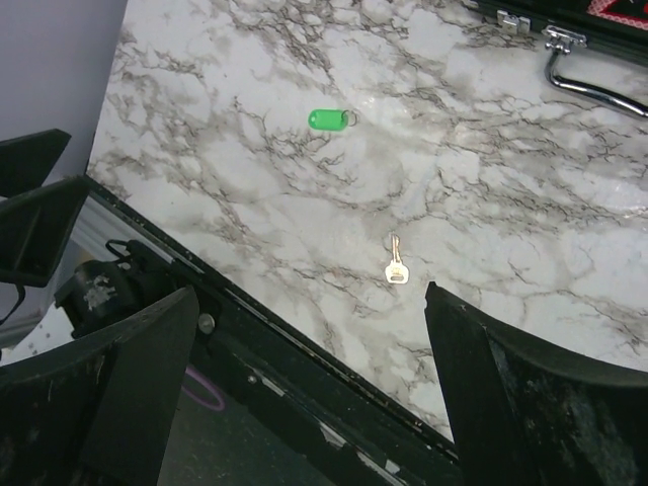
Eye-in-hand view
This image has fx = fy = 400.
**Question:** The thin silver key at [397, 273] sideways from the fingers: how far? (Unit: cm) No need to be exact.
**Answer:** right 8 centimeters

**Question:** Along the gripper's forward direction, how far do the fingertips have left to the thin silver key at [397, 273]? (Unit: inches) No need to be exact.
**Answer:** about 7 inches

